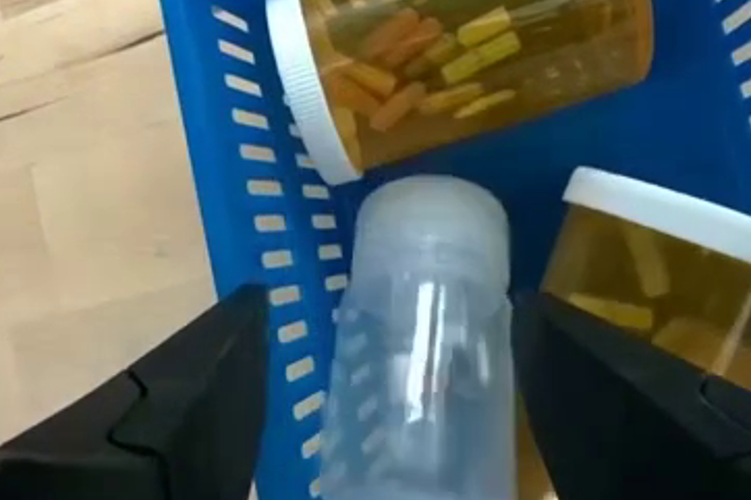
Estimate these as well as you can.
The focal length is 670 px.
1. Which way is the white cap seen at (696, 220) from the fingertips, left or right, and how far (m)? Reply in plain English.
About 0.054 m to the right.
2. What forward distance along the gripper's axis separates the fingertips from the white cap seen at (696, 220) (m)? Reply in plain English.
About 0.011 m.
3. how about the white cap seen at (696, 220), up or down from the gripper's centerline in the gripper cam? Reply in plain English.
Up, in its own frame.
